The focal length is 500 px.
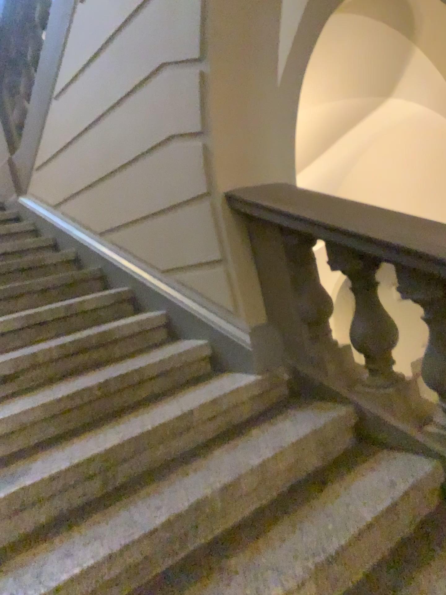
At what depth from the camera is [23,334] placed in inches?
97.2

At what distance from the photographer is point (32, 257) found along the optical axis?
3.35m

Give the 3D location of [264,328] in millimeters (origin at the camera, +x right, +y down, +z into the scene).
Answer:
(191, 163, 2209)

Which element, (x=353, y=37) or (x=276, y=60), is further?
(x=353, y=37)

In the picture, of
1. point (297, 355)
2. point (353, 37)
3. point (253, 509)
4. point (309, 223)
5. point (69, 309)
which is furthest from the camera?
point (353, 37)

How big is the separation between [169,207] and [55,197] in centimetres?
146

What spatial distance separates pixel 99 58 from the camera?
267cm

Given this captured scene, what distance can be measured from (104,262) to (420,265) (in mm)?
1985

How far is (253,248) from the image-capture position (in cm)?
222

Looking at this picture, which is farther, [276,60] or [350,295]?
[276,60]

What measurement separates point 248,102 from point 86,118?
47.9 inches

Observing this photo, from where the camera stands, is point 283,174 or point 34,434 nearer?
point 34,434

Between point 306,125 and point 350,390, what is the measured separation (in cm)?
329

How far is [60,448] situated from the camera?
69.4 inches

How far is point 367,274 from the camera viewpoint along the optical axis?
1865mm

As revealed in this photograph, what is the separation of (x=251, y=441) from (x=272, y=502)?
228 millimetres

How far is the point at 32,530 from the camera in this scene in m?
1.49

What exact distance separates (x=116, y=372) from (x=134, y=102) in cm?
135

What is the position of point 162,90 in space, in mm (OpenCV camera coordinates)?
(-274, -925, 2299)

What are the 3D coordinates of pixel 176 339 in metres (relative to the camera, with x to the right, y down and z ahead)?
(-0.23, 0.25, 2.58)

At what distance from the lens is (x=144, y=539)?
1374mm

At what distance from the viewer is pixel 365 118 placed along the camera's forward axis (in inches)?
185

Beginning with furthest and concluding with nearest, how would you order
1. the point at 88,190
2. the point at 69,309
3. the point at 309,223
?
the point at 88,190
the point at 69,309
the point at 309,223
